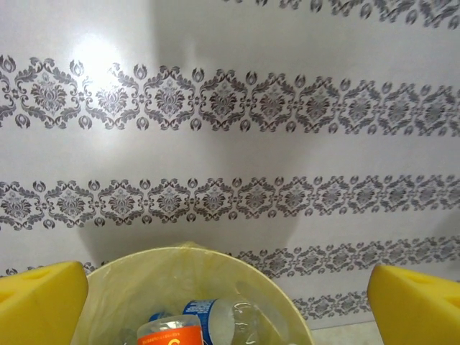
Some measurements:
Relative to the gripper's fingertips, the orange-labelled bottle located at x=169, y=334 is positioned 48 mm to the left, 152 mm down and 83 mm forward.
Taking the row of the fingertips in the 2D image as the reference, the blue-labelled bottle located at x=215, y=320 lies below it.
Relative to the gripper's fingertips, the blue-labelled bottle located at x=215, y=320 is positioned 13 mm to the left, 231 mm down and 156 mm forward.
